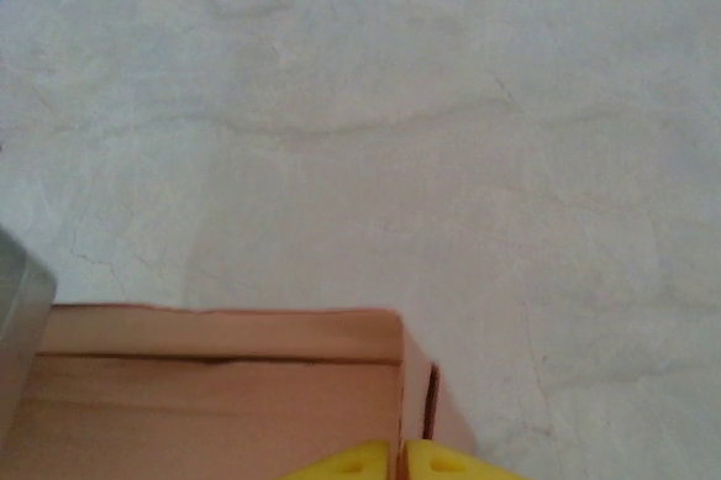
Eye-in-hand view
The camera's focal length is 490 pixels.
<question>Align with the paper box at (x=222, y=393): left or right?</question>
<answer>left</answer>
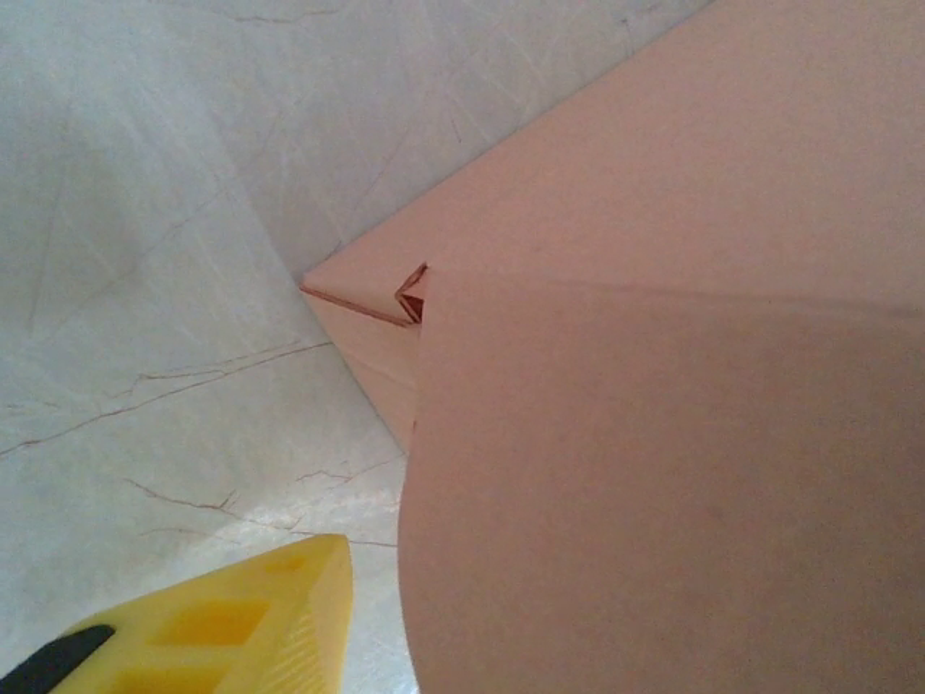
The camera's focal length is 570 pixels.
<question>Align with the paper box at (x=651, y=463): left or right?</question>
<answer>right</answer>
